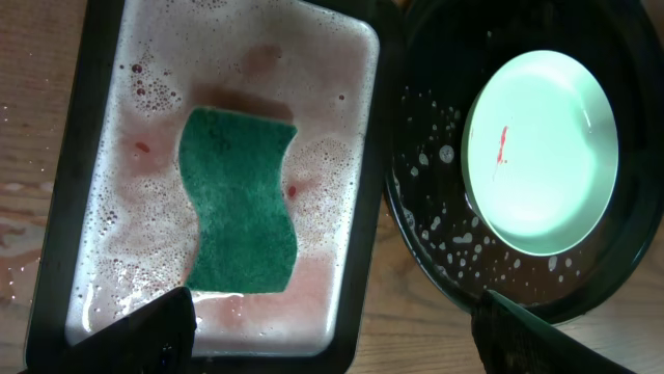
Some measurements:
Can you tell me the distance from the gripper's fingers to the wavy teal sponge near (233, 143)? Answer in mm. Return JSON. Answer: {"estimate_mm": 146}
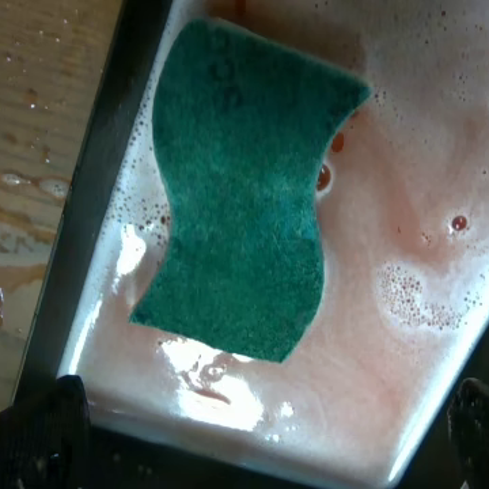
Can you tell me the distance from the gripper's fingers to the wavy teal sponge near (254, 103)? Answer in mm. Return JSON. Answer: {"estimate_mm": 104}
